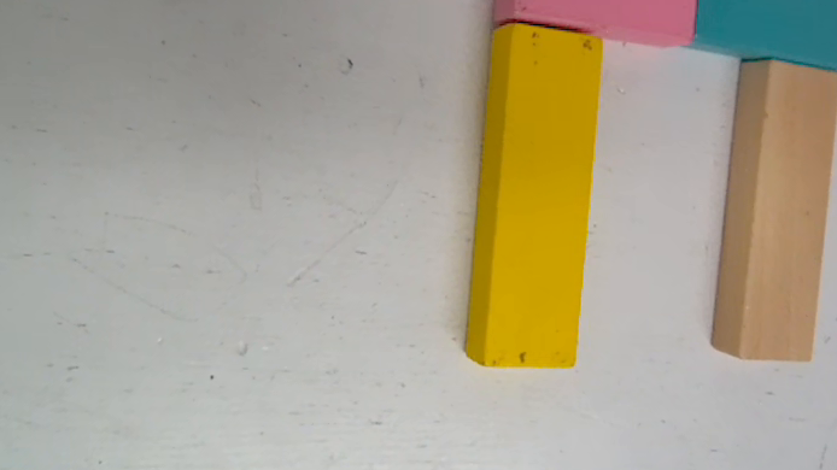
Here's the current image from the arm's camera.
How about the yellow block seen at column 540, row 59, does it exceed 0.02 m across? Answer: Yes
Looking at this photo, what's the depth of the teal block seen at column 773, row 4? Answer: Roughly 0.248 m
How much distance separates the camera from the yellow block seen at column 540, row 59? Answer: Roughly 0.223 m
